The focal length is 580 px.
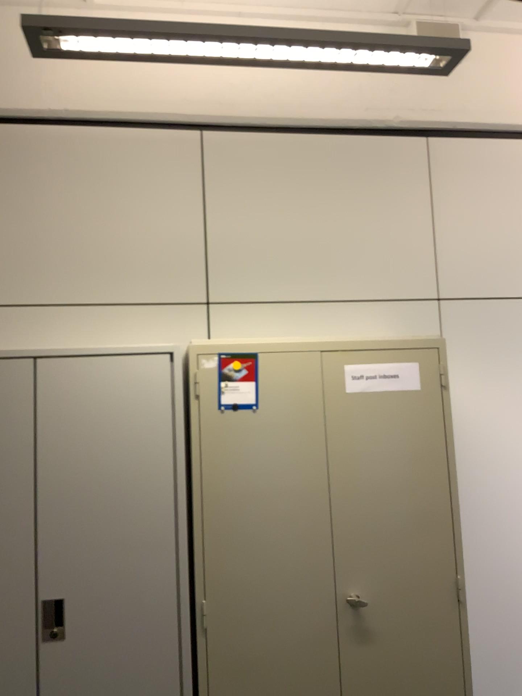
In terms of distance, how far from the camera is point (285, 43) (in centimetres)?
168

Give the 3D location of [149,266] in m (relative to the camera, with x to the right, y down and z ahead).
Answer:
(-0.50, -0.33, 2.64)

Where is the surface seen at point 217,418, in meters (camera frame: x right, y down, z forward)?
(-0.15, 0.28, 2.11)

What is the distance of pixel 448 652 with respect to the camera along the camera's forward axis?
213 cm

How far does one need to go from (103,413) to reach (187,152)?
1.35m

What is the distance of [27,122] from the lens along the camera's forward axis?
2635mm

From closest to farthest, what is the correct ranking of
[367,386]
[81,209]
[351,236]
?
1. [367,386]
2. [81,209]
3. [351,236]

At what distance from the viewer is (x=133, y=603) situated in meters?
1.96

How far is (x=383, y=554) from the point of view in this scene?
2143mm

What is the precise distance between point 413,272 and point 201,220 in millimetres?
1052

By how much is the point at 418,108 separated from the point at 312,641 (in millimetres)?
2457

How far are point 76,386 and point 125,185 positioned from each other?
3.55 ft

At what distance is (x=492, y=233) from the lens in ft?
9.63

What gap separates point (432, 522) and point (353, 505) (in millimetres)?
310

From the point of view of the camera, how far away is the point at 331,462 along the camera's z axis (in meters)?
2.15

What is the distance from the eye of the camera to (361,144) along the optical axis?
287 centimetres

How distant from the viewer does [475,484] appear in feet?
9.09

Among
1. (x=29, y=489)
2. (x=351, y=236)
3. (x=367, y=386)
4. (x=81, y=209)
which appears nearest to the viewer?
(x=29, y=489)

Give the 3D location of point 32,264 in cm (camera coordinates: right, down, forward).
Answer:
(-100, -34, 256)

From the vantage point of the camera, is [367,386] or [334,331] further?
[334,331]

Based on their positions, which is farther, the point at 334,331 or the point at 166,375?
the point at 334,331

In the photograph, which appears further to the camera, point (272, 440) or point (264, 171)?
point (264, 171)

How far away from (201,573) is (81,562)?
0.41 meters
